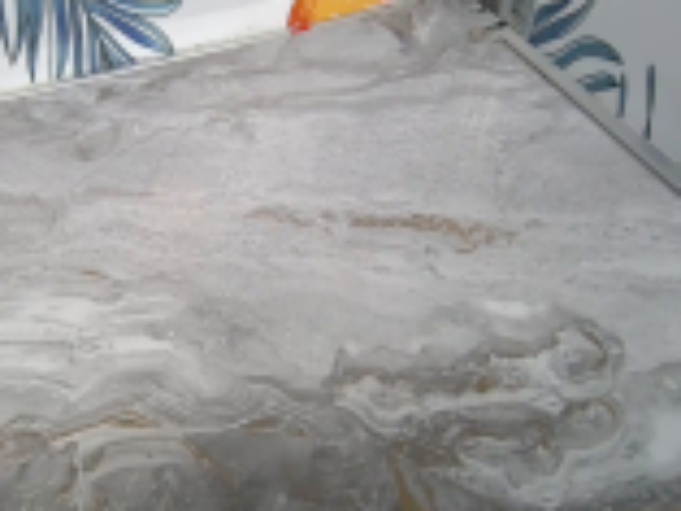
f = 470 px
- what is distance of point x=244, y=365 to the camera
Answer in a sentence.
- The camera sees point x=244, y=365 at a depth of 0.184 m.
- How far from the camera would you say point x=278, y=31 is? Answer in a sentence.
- Point x=278, y=31 is at a depth of 0.404 m.
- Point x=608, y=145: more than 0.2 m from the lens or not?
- Yes
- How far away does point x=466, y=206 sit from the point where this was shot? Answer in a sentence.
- Along the camera's viewing axis, point x=466, y=206 is 0.250 m out.
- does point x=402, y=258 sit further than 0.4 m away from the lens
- No
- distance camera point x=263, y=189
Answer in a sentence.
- Point x=263, y=189 appears at a camera distance of 0.256 m.
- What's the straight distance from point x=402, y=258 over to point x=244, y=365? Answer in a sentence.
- Point x=402, y=258 and point x=244, y=365 sit about 0.086 m from each other.
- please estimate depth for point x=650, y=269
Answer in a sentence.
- Along the camera's viewing axis, point x=650, y=269 is 0.226 m out.
